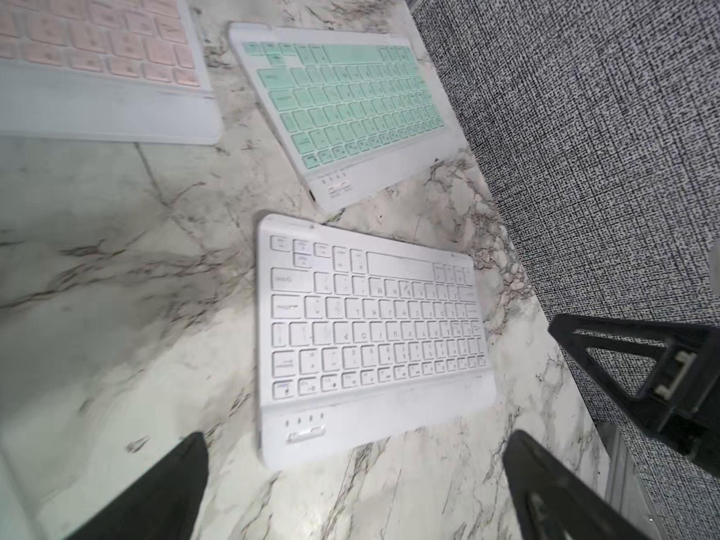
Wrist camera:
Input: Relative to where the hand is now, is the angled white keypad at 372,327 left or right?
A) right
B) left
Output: A) right
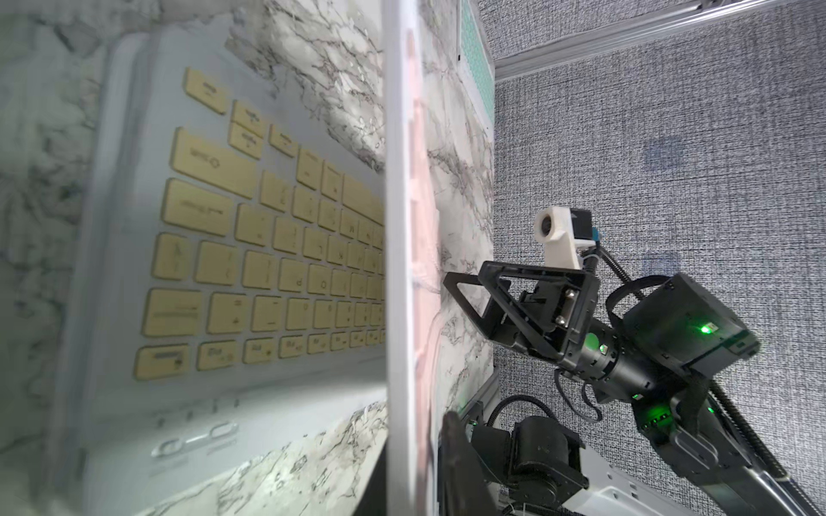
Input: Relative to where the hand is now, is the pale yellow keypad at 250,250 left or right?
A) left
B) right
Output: A) left
